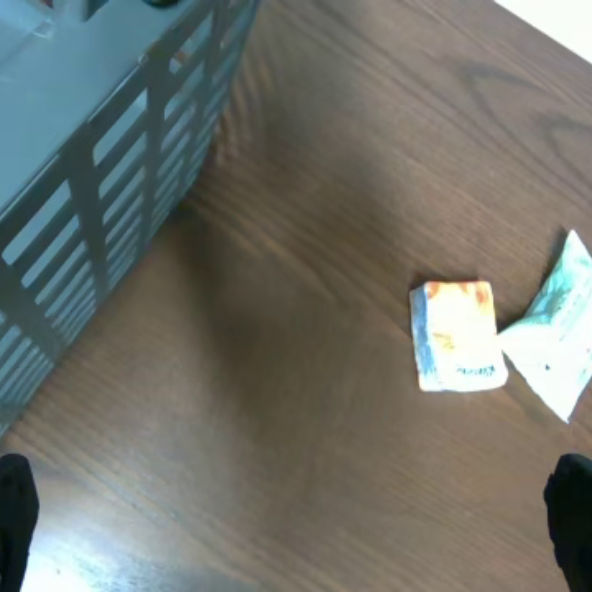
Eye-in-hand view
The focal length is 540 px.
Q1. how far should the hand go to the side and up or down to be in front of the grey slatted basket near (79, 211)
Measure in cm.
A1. 6.5 to the left / 2.2 up

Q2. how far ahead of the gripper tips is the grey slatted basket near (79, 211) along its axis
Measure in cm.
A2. 9.3

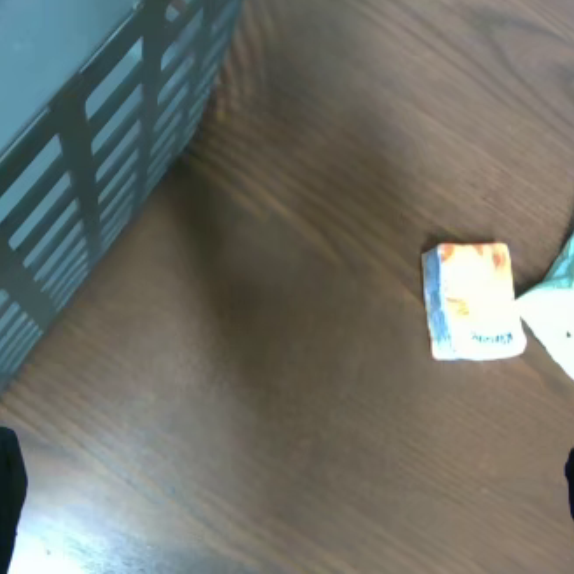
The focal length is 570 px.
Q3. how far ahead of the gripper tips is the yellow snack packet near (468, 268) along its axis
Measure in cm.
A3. 26.0

